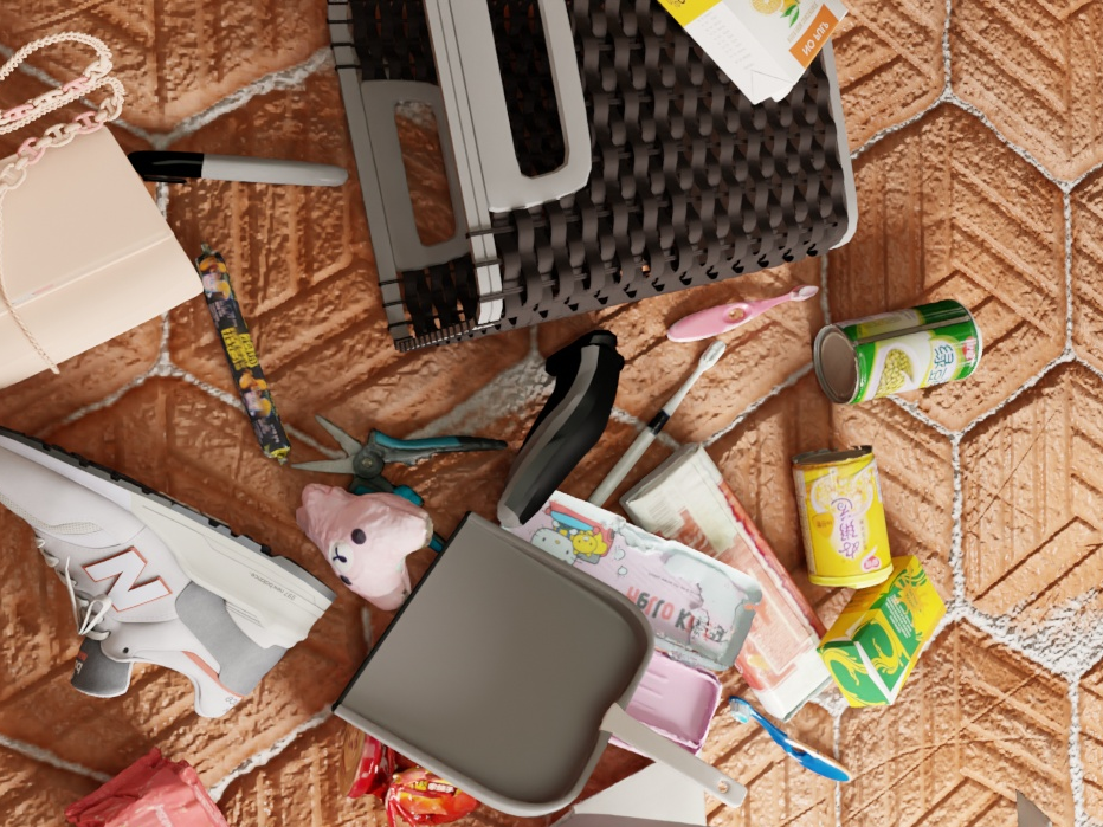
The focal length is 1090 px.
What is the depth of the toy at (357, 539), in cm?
73.3
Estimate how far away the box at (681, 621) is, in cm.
79.2
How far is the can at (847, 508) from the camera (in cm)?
86.4
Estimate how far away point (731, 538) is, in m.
0.829
